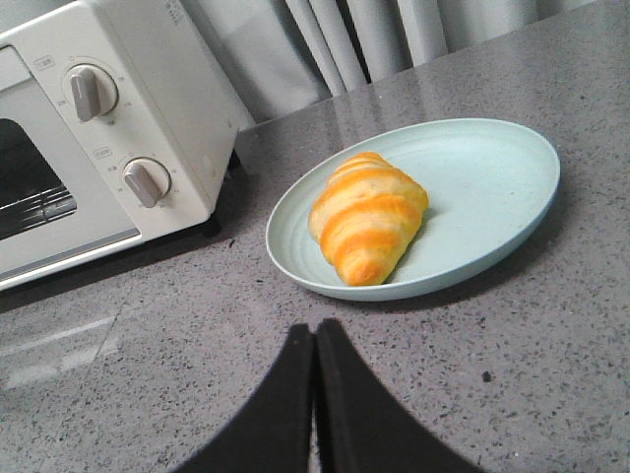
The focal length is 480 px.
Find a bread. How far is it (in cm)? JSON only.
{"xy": [368, 211], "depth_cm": 30.0}
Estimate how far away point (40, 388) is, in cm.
33.9
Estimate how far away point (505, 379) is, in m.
0.214
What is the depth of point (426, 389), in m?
0.225
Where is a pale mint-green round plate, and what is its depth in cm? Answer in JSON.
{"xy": [488, 172], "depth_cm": 34.9}
